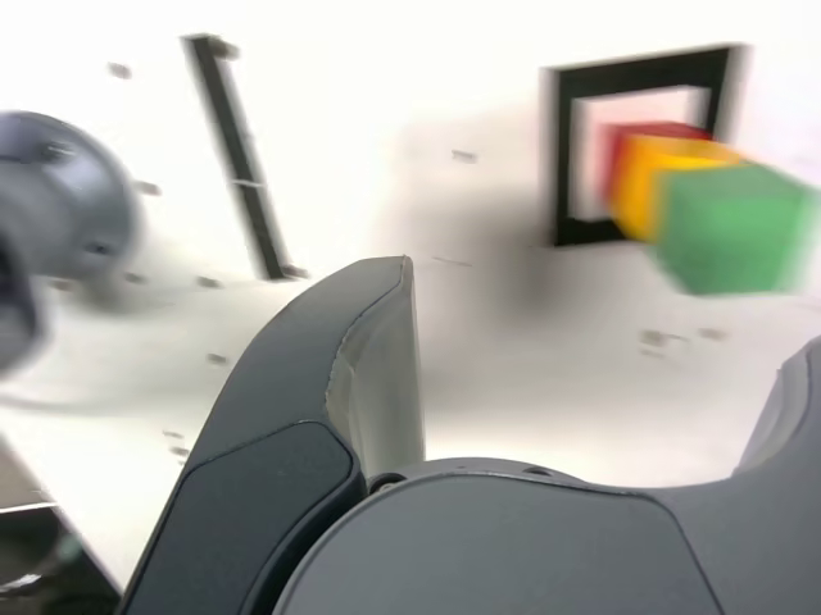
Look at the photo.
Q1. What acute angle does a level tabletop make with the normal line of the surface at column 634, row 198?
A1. 3 deg.

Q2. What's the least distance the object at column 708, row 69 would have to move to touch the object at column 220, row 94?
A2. 16.5 centimetres.

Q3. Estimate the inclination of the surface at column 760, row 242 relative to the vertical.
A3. 78 deg.

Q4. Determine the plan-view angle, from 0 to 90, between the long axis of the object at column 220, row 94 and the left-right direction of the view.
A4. 81 deg.

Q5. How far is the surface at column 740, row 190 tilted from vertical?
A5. 2 deg.

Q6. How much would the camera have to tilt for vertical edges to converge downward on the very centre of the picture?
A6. 32 deg.

